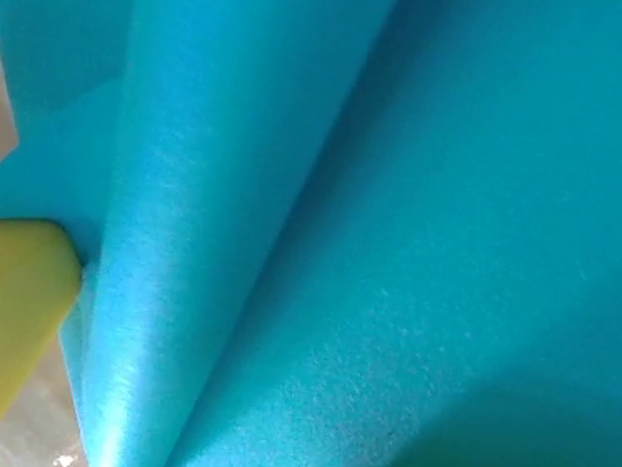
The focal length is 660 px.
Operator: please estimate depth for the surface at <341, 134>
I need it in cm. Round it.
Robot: roughly 7 centimeters
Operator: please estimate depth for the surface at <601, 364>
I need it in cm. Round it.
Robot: roughly 6 centimeters
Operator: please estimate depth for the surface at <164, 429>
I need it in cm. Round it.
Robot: roughly 10 centimeters
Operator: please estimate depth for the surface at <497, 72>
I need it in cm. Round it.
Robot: roughly 6 centimeters
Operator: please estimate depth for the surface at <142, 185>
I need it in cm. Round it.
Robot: roughly 7 centimeters
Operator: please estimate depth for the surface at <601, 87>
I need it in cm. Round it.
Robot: roughly 6 centimeters
